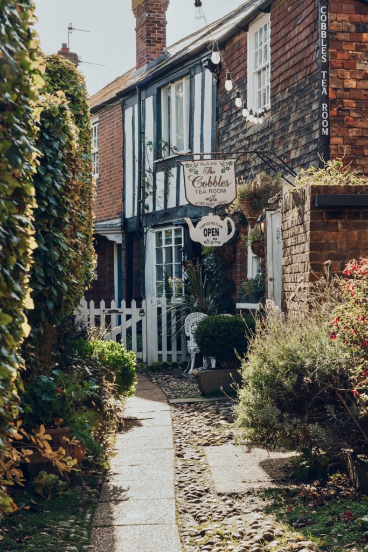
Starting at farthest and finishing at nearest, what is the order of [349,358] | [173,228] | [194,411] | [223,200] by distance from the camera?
[173,228] > [223,200] > [194,411] > [349,358]

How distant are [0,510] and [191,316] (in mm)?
8067

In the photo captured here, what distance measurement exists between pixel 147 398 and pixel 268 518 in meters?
4.48

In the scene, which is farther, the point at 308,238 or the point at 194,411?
the point at 194,411

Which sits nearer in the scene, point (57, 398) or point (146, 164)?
point (57, 398)

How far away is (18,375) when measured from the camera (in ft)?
11.2

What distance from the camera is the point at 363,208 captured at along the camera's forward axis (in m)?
5.72

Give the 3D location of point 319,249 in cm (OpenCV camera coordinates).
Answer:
(117, -23, 573)

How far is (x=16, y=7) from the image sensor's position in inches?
107

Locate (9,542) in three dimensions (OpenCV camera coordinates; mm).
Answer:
(-956, 1463, 3639)

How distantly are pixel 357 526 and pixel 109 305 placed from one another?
43.6 feet

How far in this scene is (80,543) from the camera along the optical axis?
3.70 metres

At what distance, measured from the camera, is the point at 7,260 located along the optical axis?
2666 mm

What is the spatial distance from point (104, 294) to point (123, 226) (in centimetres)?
243

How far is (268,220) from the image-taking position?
307 inches

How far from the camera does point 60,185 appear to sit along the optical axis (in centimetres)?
529

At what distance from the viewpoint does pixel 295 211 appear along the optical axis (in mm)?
6223

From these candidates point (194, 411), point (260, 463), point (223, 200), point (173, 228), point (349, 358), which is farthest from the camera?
point (173, 228)

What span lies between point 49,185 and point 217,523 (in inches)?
111

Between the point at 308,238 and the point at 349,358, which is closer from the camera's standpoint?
the point at 349,358

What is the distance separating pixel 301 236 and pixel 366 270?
1.90 metres

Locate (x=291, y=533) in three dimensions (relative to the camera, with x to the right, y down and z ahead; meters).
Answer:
(0.60, 1.45, 3.73)

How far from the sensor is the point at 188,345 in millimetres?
10531
